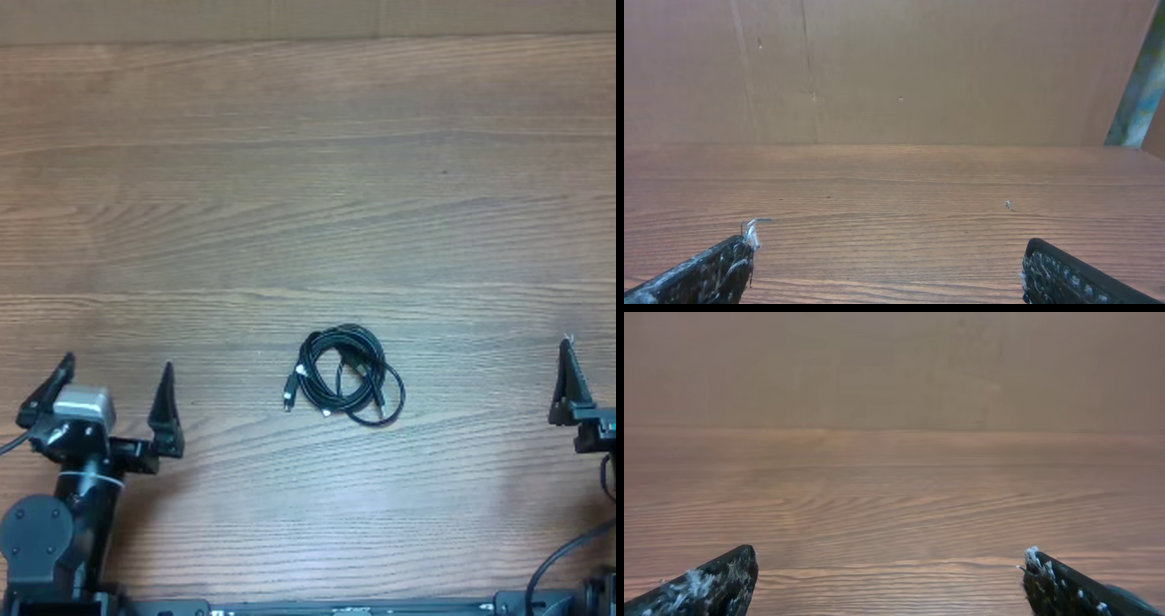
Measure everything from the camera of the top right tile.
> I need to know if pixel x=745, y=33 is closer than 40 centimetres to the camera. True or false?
false
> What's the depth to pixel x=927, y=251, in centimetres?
Estimated at 34.1 centimetres.
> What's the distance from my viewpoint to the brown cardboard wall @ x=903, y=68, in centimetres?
Looks like 57.3 centimetres.
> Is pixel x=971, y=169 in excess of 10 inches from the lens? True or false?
true
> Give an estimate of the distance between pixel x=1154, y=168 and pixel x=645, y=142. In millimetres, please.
Looks like 1116 millimetres.
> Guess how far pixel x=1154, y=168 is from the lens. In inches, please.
Roughly 20.7 inches from the viewpoint.
